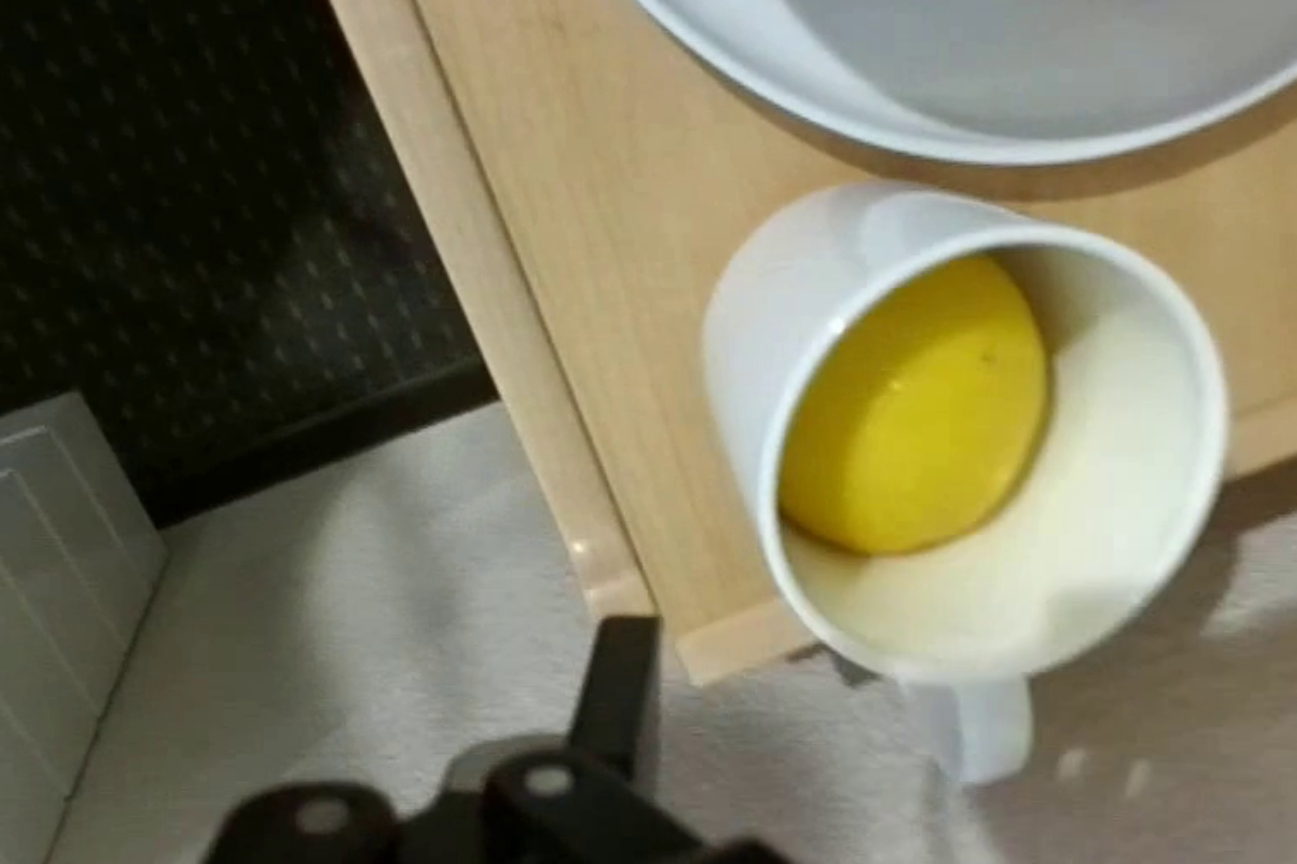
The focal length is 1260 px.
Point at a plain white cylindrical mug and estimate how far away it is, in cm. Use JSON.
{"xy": [970, 612], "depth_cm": 27.3}
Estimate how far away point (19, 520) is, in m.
0.690
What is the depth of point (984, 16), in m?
0.287
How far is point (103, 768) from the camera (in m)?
0.647
